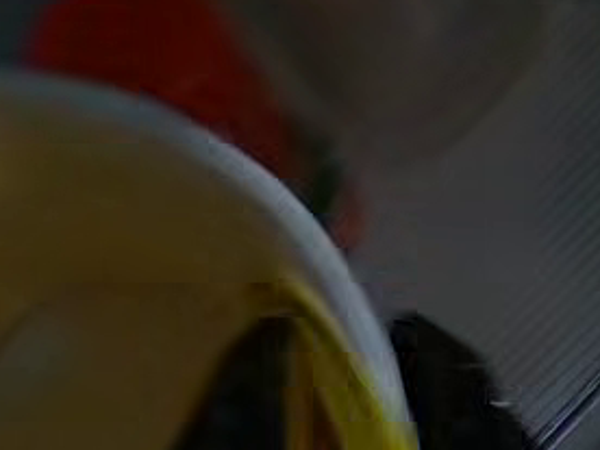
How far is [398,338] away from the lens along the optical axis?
9.3 centimetres

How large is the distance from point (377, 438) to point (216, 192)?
31mm

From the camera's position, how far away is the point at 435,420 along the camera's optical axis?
0.263 feet

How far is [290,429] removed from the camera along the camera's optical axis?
3.15 inches

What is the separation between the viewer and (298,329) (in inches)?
3.56

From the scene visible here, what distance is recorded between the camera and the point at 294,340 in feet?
0.292

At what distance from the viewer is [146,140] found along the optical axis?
91 millimetres

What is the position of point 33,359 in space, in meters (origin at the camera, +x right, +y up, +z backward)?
(-0.044, -0.022, -0.144)

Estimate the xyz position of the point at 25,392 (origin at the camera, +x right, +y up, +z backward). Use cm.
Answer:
(-4.5, -2.8, -14.4)

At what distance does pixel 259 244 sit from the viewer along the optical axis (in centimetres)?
9.7

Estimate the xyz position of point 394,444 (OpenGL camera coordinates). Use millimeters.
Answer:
(9, -20, -80)

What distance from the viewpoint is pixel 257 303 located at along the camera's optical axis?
0.102 metres

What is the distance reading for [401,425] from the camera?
8.1 centimetres
